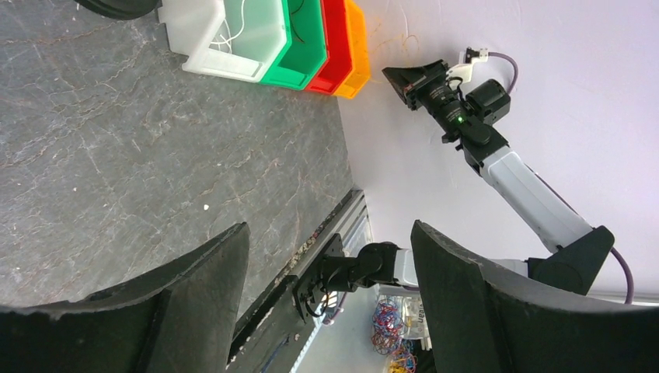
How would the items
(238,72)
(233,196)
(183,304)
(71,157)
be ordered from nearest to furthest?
(183,304) < (71,157) < (238,72) < (233,196)

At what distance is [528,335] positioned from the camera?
0.06 metres

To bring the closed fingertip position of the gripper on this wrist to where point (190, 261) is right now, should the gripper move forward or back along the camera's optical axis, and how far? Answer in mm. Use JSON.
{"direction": "back", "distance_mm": 52}

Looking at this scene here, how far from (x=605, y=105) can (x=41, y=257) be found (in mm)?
854

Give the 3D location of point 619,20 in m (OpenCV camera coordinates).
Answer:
(0.502, -0.293, 0.584)

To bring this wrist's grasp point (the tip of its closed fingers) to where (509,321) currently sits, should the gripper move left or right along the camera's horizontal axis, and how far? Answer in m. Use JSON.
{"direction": "right", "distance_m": 0.037}

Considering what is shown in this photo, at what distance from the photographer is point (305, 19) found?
51.0cm

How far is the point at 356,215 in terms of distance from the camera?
82.2 centimetres

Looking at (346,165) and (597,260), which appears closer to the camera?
(597,260)

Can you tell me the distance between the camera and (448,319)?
10.2 cm

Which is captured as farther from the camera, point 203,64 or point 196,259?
point 203,64

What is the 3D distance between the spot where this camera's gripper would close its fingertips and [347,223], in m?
0.62

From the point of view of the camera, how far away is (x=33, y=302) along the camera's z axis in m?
0.23

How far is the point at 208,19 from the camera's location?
1.009ft

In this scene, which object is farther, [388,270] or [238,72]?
[388,270]

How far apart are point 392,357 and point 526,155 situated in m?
0.69

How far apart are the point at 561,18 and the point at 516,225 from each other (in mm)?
435

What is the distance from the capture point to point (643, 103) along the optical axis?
0.61 metres

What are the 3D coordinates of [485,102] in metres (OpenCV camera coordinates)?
(0.265, -0.148, 0.587)

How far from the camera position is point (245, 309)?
434 mm

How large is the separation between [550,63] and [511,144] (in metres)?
0.17

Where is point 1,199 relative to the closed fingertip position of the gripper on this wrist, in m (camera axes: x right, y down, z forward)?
(-0.215, -0.011, 0.067)

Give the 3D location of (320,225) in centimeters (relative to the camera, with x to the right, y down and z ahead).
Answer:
(-2.7, 7.6, 65.1)

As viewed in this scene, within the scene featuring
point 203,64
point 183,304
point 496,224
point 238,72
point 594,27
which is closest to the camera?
point 183,304

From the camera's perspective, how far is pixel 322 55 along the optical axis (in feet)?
1.68

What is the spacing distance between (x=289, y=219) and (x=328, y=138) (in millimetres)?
229

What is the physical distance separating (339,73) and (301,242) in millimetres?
322
